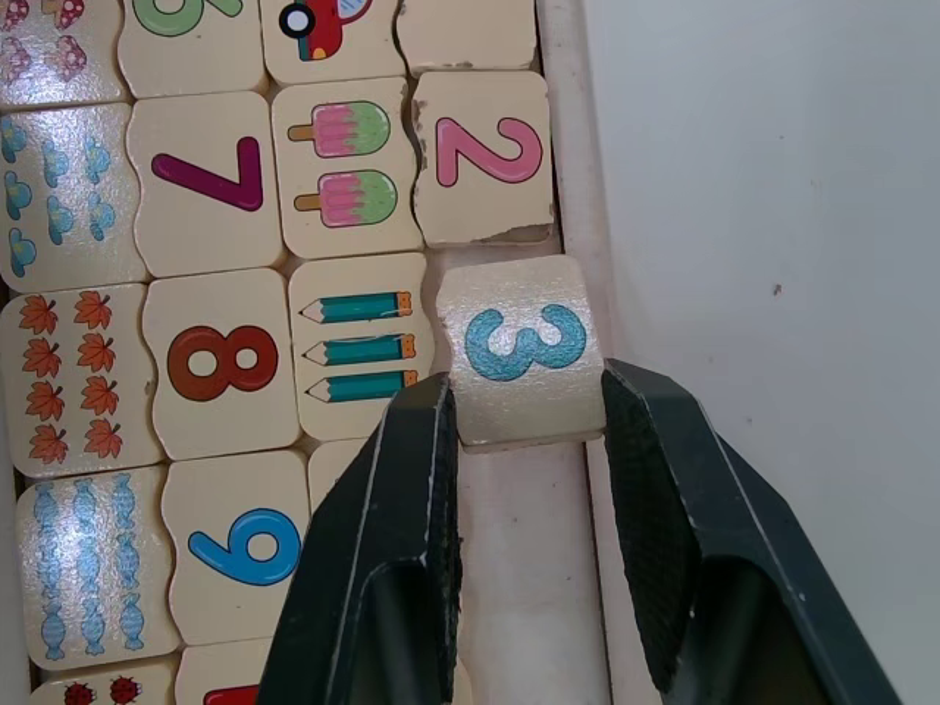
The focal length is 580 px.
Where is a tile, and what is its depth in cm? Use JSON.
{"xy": [207, 216], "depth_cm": 11.2}
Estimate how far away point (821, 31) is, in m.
0.120
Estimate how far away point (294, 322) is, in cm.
11.2
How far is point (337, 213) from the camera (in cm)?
11.3
